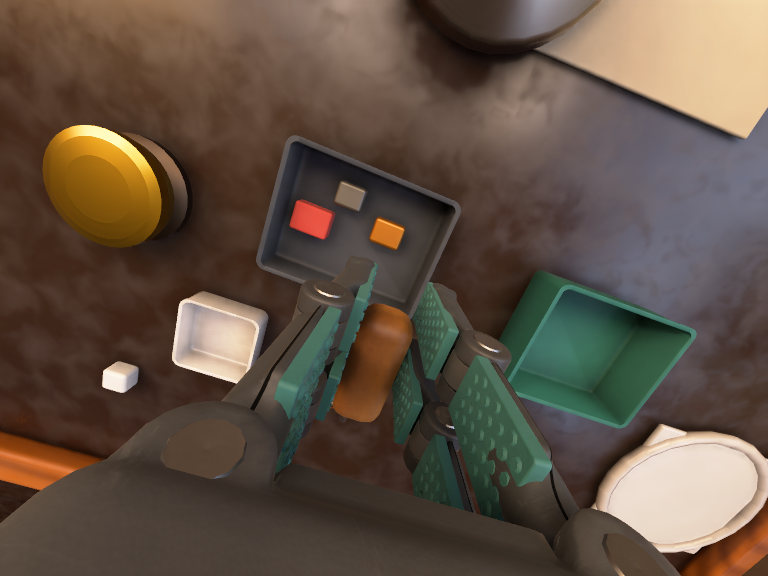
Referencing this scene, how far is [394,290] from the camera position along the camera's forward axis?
361mm

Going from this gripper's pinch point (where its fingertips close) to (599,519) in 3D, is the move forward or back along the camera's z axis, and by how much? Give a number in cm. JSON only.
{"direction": "back", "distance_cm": 8.3}

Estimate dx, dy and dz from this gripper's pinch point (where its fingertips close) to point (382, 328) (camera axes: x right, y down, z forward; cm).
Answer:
(-0.1, -0.5, -0.6)

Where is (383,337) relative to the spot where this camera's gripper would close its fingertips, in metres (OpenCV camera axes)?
(0.000, -0.001, -0.006)

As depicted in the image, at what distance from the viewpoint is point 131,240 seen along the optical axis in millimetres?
300

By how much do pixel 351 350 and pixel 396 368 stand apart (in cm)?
2.1

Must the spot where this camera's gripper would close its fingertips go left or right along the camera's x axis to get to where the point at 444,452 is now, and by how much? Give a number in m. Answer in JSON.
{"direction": "right", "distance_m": 0.018}

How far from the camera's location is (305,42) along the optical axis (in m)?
0.287

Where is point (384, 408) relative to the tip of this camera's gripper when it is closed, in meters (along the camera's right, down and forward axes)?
(0.001, 0.147, 0.294)

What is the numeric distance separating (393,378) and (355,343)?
0.023 m

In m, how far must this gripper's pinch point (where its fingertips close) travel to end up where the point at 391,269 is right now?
0.229

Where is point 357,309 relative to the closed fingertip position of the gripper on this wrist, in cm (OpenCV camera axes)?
(-0.8, -1.4, -3.4)

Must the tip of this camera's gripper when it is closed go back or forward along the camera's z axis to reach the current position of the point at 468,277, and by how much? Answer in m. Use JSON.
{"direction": "forward", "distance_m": 0.230}

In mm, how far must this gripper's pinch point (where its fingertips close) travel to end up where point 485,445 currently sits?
66

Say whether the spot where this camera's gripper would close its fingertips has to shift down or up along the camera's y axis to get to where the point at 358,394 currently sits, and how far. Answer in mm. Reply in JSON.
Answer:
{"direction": "down", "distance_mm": 25}

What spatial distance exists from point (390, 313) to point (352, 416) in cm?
5.0

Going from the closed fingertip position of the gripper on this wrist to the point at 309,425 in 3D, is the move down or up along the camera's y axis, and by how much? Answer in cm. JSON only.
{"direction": "down", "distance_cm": 2.4}

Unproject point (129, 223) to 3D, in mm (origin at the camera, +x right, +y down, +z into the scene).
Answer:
(-245, -62, 292)

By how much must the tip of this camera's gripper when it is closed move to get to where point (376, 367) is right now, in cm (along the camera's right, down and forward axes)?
(-0.3, 1.2, -0.2)

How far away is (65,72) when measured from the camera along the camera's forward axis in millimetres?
300
